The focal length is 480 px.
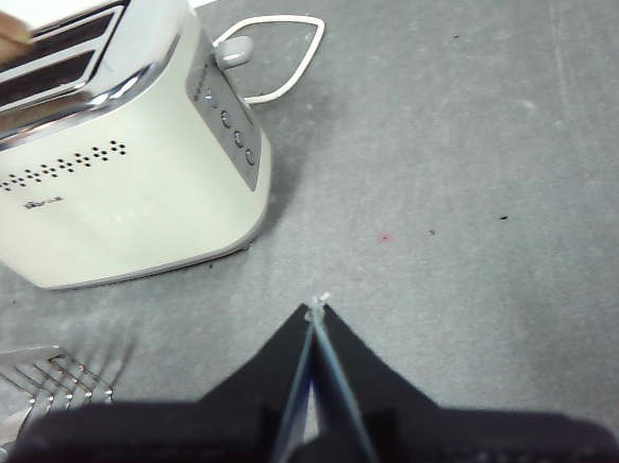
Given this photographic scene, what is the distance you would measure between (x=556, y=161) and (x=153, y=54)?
30.0 centimetres

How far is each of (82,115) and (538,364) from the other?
0.311 meters

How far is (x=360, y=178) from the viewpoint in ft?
1.397

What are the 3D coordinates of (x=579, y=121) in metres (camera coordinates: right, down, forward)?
(0.216, -0.088, 0.378)

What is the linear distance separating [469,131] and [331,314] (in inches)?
13.28

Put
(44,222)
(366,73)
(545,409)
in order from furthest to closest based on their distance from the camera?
(366,73), (44,222), (545,409)

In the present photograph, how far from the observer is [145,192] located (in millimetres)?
343

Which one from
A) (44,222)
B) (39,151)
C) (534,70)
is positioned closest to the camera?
(39,151)

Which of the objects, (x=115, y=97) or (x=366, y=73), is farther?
(x=366, y=73)

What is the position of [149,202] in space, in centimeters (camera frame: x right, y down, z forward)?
(-11.6, -2.1, 35.1)

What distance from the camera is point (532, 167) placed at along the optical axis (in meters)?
0.368

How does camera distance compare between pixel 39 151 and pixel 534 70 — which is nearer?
pixel 39 151

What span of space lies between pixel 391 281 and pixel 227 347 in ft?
0.443

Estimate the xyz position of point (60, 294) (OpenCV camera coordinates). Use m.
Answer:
(-0.240, 0.061, 0.472)

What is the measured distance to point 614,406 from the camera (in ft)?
0.854

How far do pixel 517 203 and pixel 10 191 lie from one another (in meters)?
0.361

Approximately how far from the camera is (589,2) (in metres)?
0.457

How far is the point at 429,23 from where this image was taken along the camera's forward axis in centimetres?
52.9

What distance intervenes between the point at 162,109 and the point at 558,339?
0.283m

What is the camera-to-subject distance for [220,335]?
1.243 ft

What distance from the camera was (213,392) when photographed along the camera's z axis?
0.084m

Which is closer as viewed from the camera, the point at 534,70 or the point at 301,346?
the point at 301,346

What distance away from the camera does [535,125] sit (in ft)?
1.285
